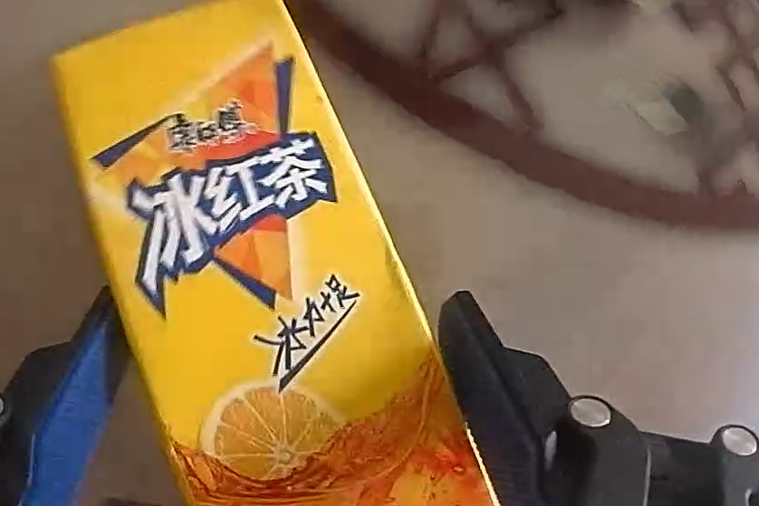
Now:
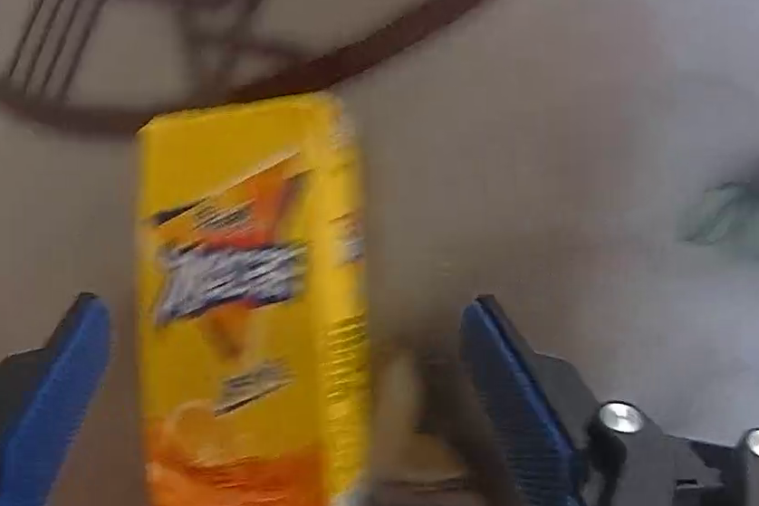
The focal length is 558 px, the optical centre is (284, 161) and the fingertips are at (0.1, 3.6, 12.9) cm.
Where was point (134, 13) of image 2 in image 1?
out of view
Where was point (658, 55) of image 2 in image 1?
[752, 393]
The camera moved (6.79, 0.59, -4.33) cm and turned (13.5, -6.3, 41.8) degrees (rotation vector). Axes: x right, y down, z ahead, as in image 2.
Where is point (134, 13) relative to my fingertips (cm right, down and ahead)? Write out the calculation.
Same point in image 1: out of view, so can't triangulate
Depth ~ 22.0 cm
Right of the camera ~ -6.2 cm
Down from the camera ~ -6.1 cm
From the fingertips = (right, down, depth) - fingertips = (-6.2, -6.1, 22.0) - (0.1, 3.6, 12.9) = (-6.3, -9.7, 9.1) cm
Between the fingers? no
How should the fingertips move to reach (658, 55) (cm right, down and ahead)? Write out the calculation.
Same point in image 1: (752, 393)
Lens distortion: too large to triangulate
Depth ~ 14.0 cm
Right of the camera ~ 11.4 cm
Down from the camera ~ -3.2 cm
From the fingertips = (right, down, depth) - fingertips = (11.4, -3.2, 14.0) - (0.1, 3.6, 12.9) = (11.3, -6.8, 1.1) cm
Between the fingers? no
